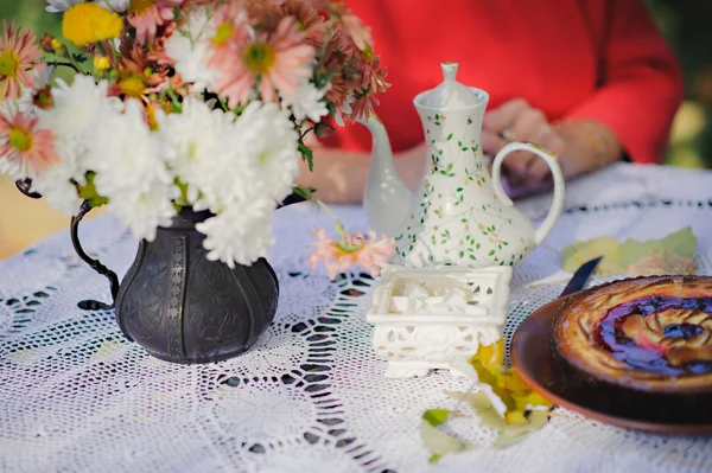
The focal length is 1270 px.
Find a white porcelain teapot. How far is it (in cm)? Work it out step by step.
Location: (453, 189)
Endpoints: (415, 98), (494, 264)
Span in the image = √((494 - 415)² + (264 - 98)²) = 184 px
True span ≈ 20.9 cm
Distance = focal length · true span / span in the image = 1270 · 20.9 / 184 = 144.3 cm
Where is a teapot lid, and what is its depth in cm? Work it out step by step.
Location: (451, 91)
Endpoints: (427, 93), (483, 97)
Span in the image = √((483 - 427)² + (97 - 93)²) = 56 px
True span ≈ 6.3 cm
Distance = focal length · true span / span in the image = 1270 · 6.3 / 56 = 142.9 cm
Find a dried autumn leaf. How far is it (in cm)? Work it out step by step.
Location: (635, 255)
Endpoints: (561, 257), (695, 250)
Span in the image = √((695 - 561)² + (257 - 250)²) = 134 px
True span ≈ 16.5 cm
Distance = focal length · true span / span in the image = 1270 · 16.5 / 134 = 156.4 cm
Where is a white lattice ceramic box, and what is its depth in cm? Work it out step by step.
Location: (437, 315)
Endpoints: (373, 338), (508, 291)
Span in the image = √((508 - 373)² + (338 - 291)²) = 143 px
True span ≈ 14.7 cm
Distance = focal length · true span / span in the image = 1270 · 14.7 / 143 = 130.6 cm
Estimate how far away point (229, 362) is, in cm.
135.6
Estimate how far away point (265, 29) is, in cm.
117.1
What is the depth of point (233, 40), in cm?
115.6
